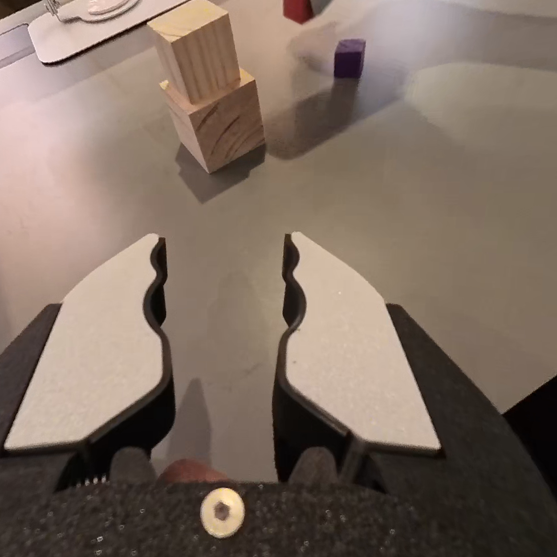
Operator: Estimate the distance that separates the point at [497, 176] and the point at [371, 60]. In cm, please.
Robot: Approx. 15.2 cm
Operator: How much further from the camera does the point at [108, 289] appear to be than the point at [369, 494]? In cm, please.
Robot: Approx. 3.6 cm
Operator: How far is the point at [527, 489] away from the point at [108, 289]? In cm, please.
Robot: Approx. 9.3 cm
